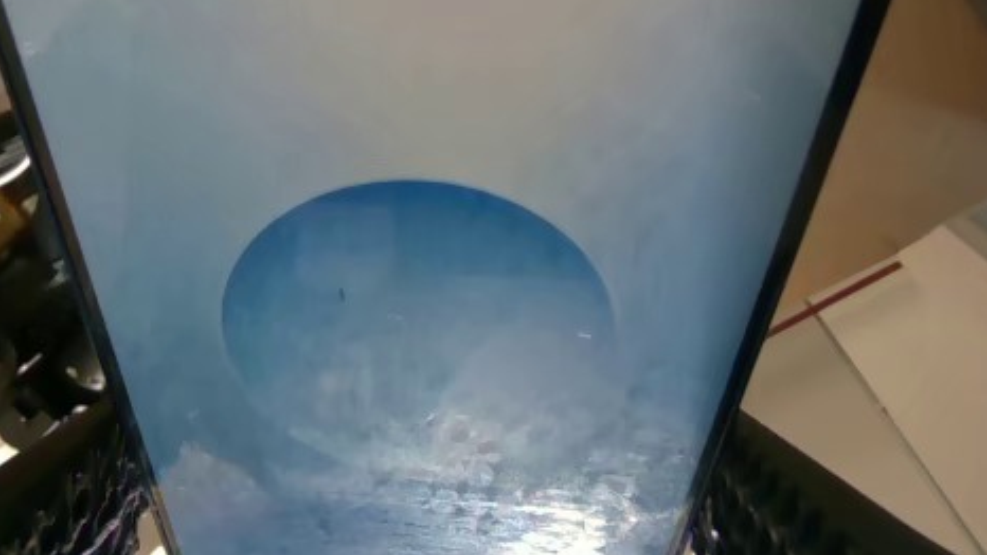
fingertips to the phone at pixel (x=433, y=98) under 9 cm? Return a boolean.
true
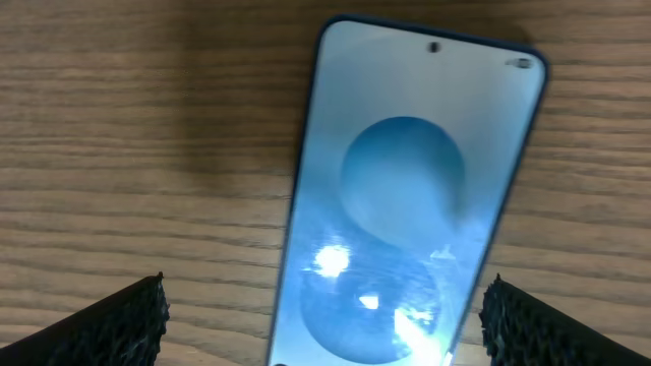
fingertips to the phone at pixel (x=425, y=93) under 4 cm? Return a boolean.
false
